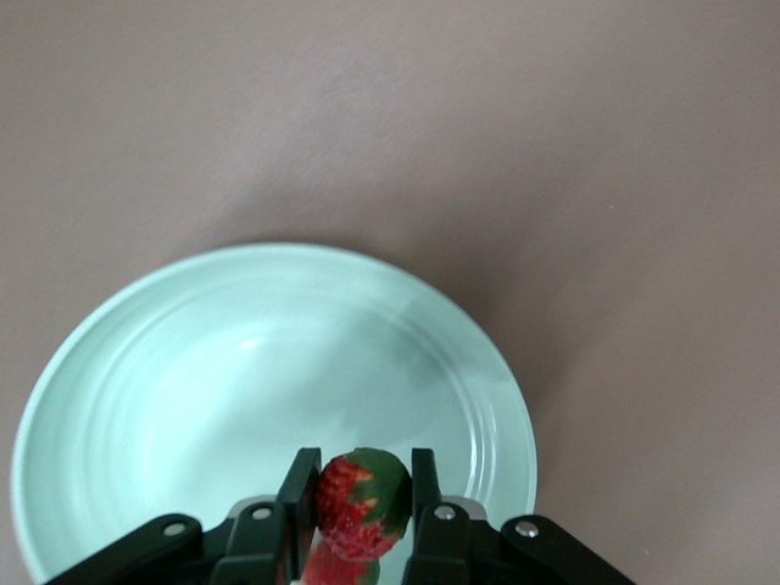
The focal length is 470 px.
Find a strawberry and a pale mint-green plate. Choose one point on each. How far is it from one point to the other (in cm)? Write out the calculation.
Strawberry: at (363, 490), depth ≈ 13.6 cm
Pale mint-green plate: at (241, 356), depth ≈ 19.0 cm
Gap across the image ≈ 6.1 cm
Depth gap = 19.0 - 13.6 = 5.4 cm
Total distance = √(gap across the image² + depth gap²) = √(6.1² + 5.4²) = 8.1 cm
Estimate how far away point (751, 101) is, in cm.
19.4
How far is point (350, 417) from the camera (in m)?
0.199
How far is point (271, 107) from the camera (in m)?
0.178
